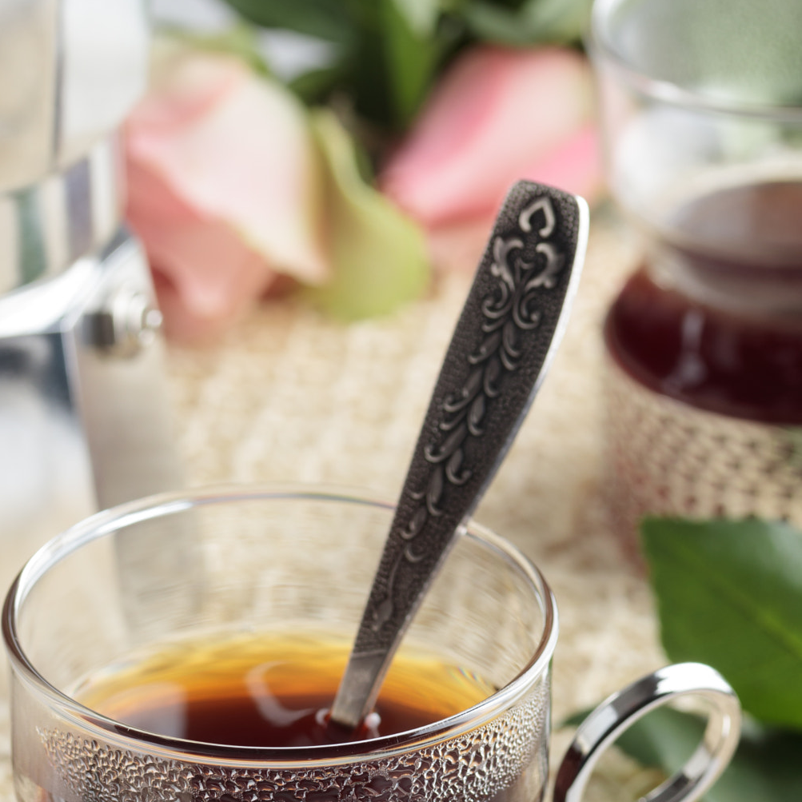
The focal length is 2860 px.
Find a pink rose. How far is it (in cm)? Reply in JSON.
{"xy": [220, 189], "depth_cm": 55.2}
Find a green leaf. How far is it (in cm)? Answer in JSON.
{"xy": [364, 236], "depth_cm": 57.6}
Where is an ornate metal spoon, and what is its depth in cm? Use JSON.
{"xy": [472, 416], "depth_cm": 35.6}
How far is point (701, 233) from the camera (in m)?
0.493
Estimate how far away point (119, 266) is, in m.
0.474
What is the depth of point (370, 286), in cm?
58.2
